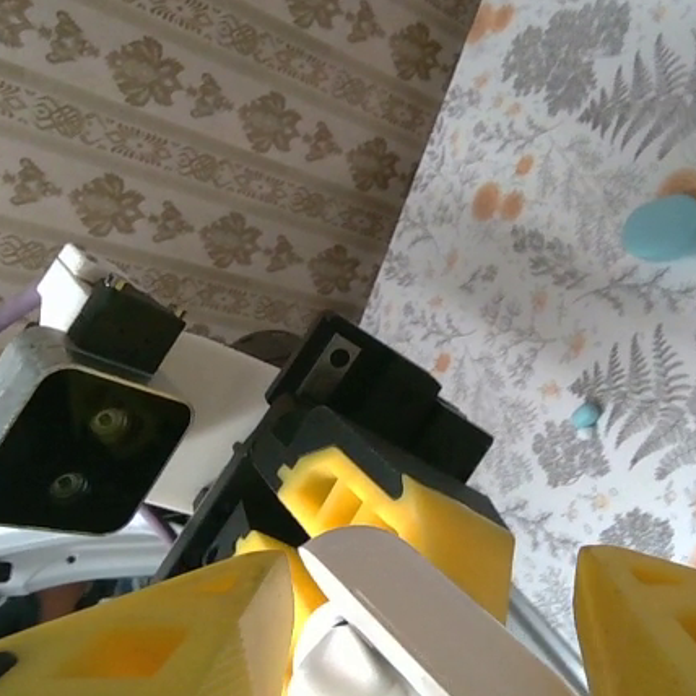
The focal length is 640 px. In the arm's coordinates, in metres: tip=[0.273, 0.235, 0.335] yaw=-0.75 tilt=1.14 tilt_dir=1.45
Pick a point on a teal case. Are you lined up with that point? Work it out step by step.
Teal case: at (667, 226)
Spot straight below the gripper: (448, 576)
Offset right in the image ≈ -0.110 m (measured parallel to the ground, though from here the point appears right of the landing spot)
Offset up in the image ≈ 0.221 m
Image right, in the arm's axes = (cos(yaw), sin(yaw)) = (cos(-0.75), sin(-0.75)) = (0.732, -0.682)
Image up, in the arm's axes = (-sin(yaw), cos(yaw)) = (0.682, 0.732)
Move = offset right · image right + offset up · image up = -0.110 · (0.732, -0.682) + 0.221 · (0.682, 0.732) = (0.070, 0.237) m
New position = tip + move = (0.273, 0.235) + (0.070, 0.237) = (0.343, 0.472) m
Length of the move = √(0.070² + 0.237²) = 0.247 m
Lined up (within 0.02 m)? 0.247 ≥ 0.02, so no
